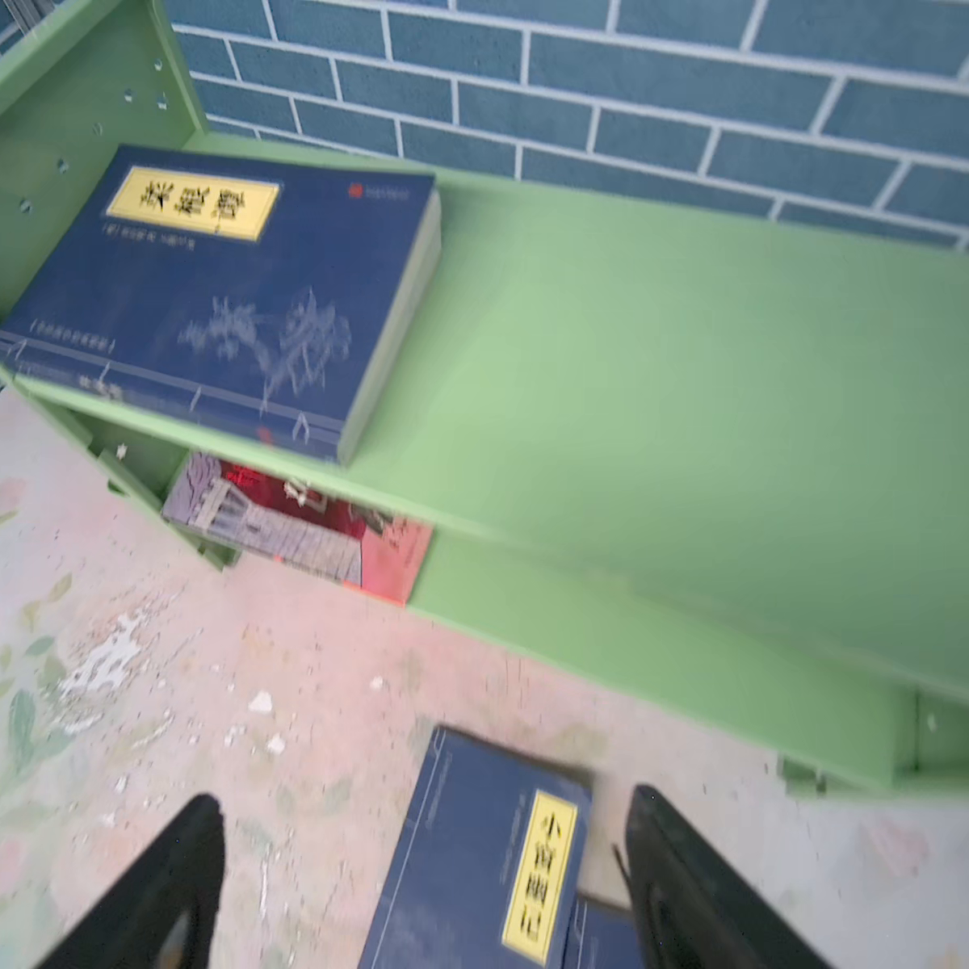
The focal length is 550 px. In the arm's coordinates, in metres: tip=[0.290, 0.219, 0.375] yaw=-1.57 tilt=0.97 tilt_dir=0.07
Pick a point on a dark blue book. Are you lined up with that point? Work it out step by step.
Dark blue book: pixel (475, 906)
Where the gripper would land if lowered vertically: (461, 822)
Error right in the picture ≈ 0.007 m
Error up in the picture ≈ -0.049 m
Picture right, in the arm's axes = (cos(yaw), sin(yaw)) = (cos(-1.57), sin(-1.57)) = (0.001, -1.000)
Picture up, in the arm's axes = (-sin(yaw), cos(yaw)) = (1.000, 0.001)
Move = error right × picture right + error up × picture up = 0.007 × (0.001, -1.000) + (-0.049) × (1.000, 0.001) = (-0.049, -0.007) m
New position = tip + move = (0.290, 0.219) + (-0.049, -0.007) = (0.241, 0.212) m
Distance to move = √((-0.049)² + (-0.007)²) = 0.049 m
Lined up (within 0.02 m)? 0.049 ≥ 0.02, so no
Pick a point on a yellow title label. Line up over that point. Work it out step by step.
Yellow title label: pixel (178, 199)
Where the gripper would land if lowered vertically: (461, 822)
Error right in the picture ≈ -0.118 m
Error up in the picture ≈ 0.252 m
Picture right, in the arm's axes = (cos(yaw), sin(yaw)) = (cos(-1.57), sin(-1.57)) = (0.001, -1.000)
Picture up, in the arm's axes = (-sin(yaw), cos(yaw)) = (1.000, 0.001)
Move = error right × picture right + error up × picture up = -0.118 × (0.001, -1.000) + 0.252 × (1.000, 0.001) = (0.252, 0.118) m
New position = tip + move = (0.290, 0.219) + (0.252, 0.118) = (0.542, 0.337) m
Distance to move = √(0.252² + 0.118²) = 0.278 m
Lined up before the move (within 0.02 m)? 0.278 ≥ 0.02, so no
